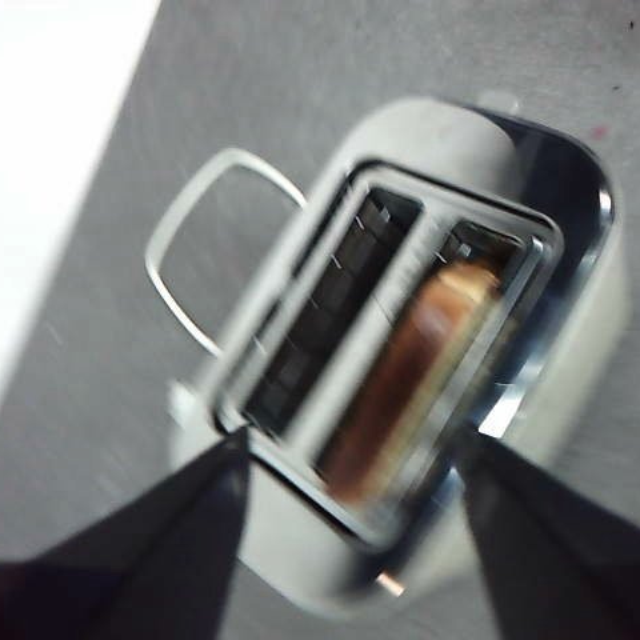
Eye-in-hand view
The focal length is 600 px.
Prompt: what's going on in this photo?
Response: a gripper is over a two-slot toaster on a grey surface, with a piece of bread in one slot and the other slot empty.

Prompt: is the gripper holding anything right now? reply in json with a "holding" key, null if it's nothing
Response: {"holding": null}

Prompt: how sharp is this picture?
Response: pretty blurry, looks like motion blur

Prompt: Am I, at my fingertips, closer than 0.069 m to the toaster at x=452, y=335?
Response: no

